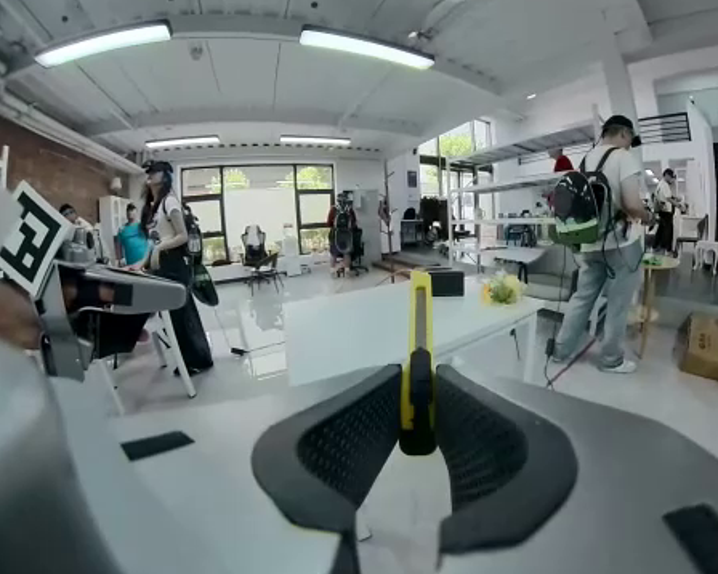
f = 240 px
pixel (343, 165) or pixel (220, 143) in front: Pixel (220, 143)
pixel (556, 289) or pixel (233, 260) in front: Pixel (556, 289)
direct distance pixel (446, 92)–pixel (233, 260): 17.8 feet
